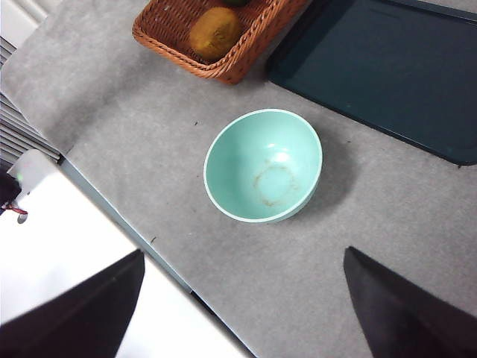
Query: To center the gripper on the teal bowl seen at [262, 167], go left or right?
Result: My answer: right.
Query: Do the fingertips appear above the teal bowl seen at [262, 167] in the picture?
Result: No.
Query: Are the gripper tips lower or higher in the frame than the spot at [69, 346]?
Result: In the frame, the gripper tips appear higher than the spot at [69, 346].
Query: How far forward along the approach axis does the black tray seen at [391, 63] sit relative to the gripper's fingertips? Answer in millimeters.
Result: The black tray seen at [391, 63]: 289 mm.
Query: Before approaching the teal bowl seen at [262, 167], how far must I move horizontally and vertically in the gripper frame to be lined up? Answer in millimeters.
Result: To line the gripper up with the teal bowl seen at [262, 167] in its own frame, it should move 20 mm to the right and 54 mm down.
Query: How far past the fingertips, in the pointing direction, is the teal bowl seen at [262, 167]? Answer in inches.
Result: Approx. 10.0 in.
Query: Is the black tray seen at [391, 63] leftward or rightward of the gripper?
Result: Should be right.
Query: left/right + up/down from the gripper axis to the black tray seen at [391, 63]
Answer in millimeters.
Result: Go 162 mm to the right and 55 mm up.
